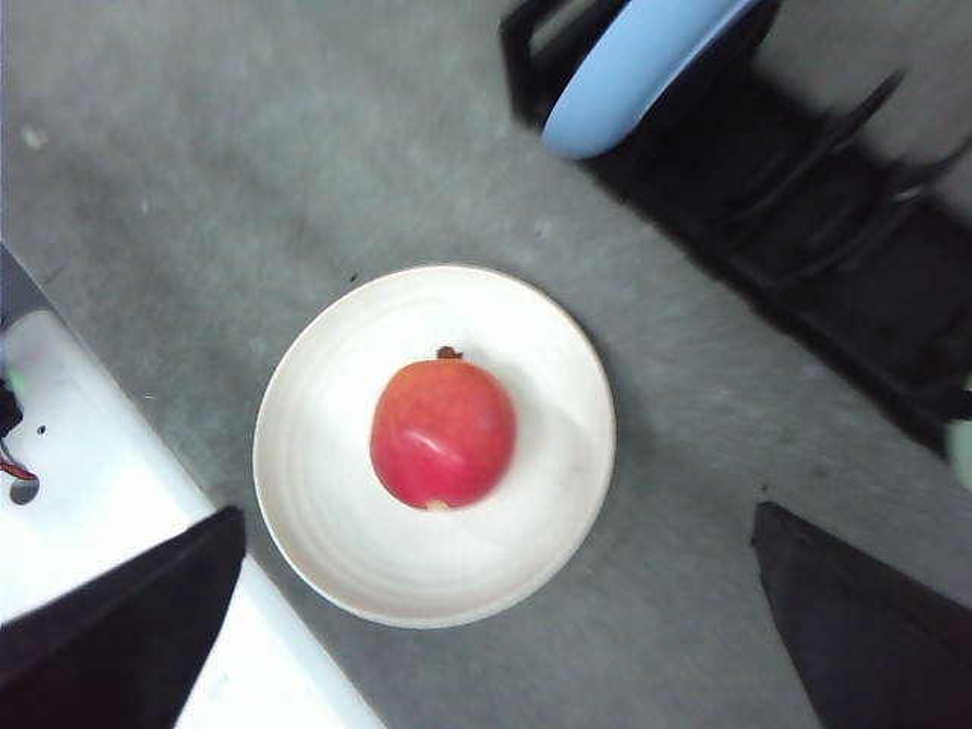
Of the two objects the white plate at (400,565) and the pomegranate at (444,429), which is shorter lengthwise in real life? the pomegranate
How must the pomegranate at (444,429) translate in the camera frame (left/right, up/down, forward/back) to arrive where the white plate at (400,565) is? left 2.8 centimetres / down 8.0 centimetres / forward 5.0 centimetres
